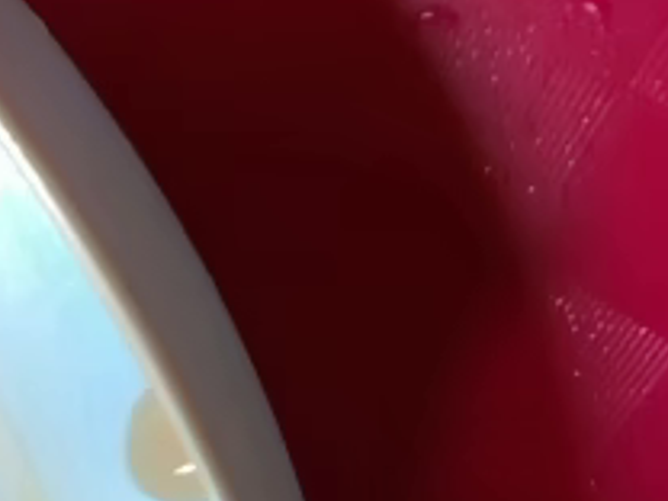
How far does the camera sit from the spot at (274,281)? Tell me briefly.
Approximately 8.4 centimetres.
Give the depth of the spot at (576,422) relative to the camera. Answer in a sentence.
It's 7.8 centimetres away.
Say the depth of the spot at (348,306). Tell me briefly.
8.3 centimetres.
Work out how far the spot at (377,460) is from the camera's viewpoint. Answer in a sentence.
I'd estimate 8.6 centimetres.
